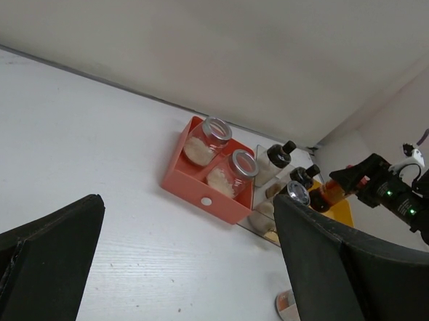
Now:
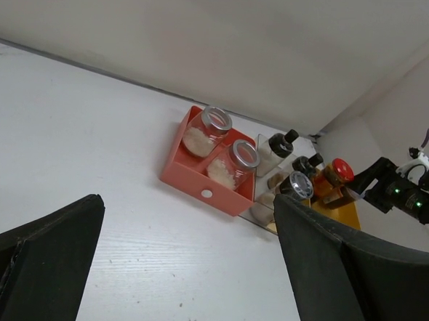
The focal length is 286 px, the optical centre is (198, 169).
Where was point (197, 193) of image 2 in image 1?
[197, 201]
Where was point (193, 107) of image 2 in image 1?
[194, 118]
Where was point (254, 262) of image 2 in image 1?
[251, 270]
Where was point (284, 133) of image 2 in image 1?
[282, 144]
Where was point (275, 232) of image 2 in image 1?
[272, 240]
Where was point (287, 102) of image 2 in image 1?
[285, 115]
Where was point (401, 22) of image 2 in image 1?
[393, 41]
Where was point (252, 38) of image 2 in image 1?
[252, 52]
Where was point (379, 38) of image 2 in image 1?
[373, 55]
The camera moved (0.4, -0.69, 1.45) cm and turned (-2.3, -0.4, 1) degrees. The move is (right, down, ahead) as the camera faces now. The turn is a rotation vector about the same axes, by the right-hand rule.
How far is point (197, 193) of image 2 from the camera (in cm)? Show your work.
In image 1: (197, 201)
Lens distortion: small
Corrected for the turn = (197, 201) rotated by (2.3, 0.4, -1) degrees = (199, 189)
Disparity in y = 189 - 193 = -4 px, too small to triangulate
Depth by eye ≈ 56.2 cm
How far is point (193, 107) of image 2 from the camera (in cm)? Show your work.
In image 1: (194, 118)
Lens distortion: small
Corrected for the turn = (194, 118) rotated by (2.3, 0.4, -1) degrees = (195, 106)
Disparity in x = 195 - 193 = 2 px, too small to triangulate
Depth by eye ≈ 64.2 cm
